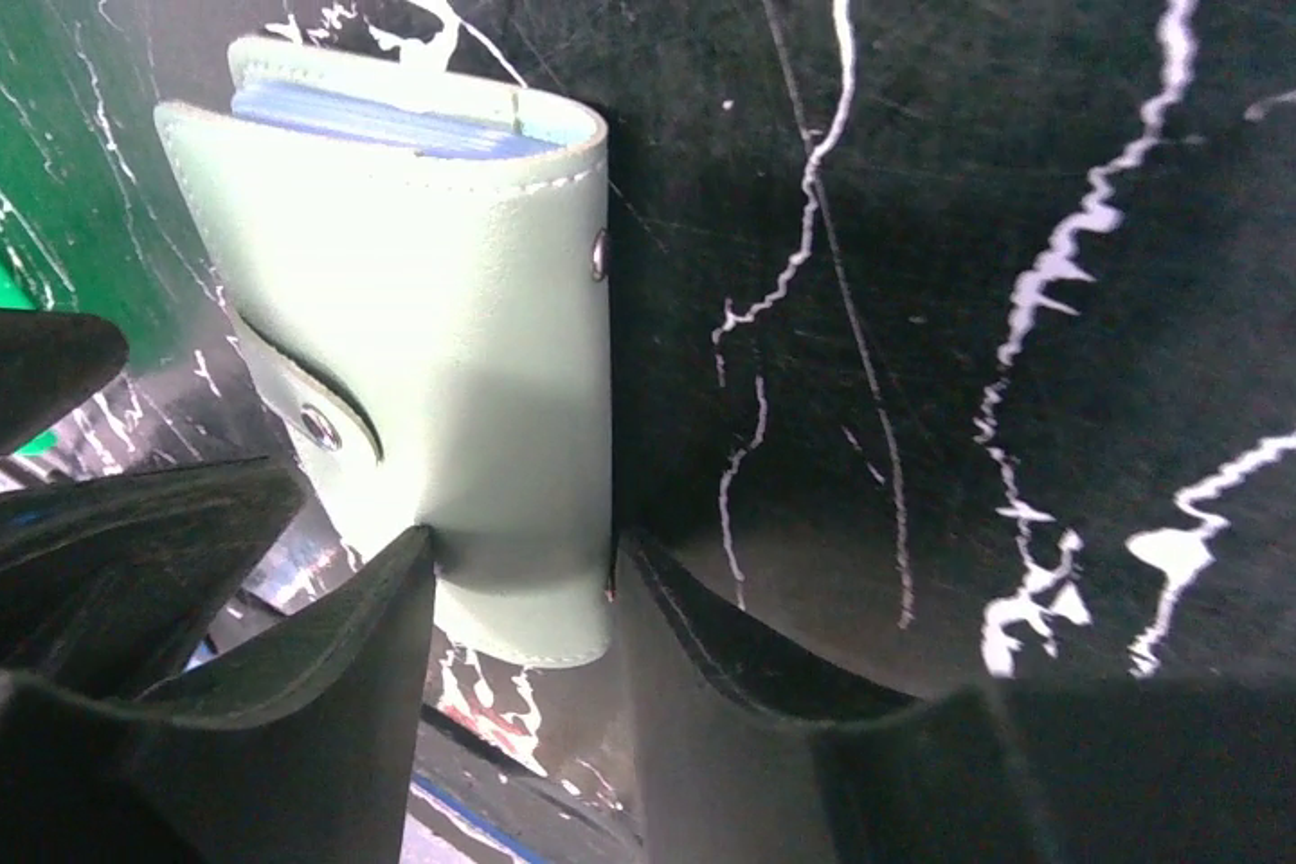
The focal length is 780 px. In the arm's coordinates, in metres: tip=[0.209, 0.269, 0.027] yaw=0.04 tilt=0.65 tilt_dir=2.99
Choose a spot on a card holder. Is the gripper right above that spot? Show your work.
Card holder: pixel (413, 260)
Spot straight below the gripper: (492, 532)
Gap right in the picture: about -0.005 m
Gap up in the picture: about 0.060 m
Picture right, in the arm's axes = (cos(yaw), sin(yaw)) = (cos(0.04), sin(0.04)) = (0.999, 0.040)
Picture up, in the arm's axes = (-sin(yaw), cos(yaw)) = (-0.040, 0.999)
Move = gap right * picture right + gap up * picture up = -0.005 * (0.999, 0.040) + 0.060 * (-0.040, 0.999) = (-0.007, 0.060) m
New position = tip + move = (0.209, 0.269) + (-0.007, 0.060) = (0.202, 0.329) m
Distance to move = sqrt((-0.007)^2 + 0.060^2) = 0.060 m
Lined up (within 0.02 m)? 0.060 >= 0.02, so no
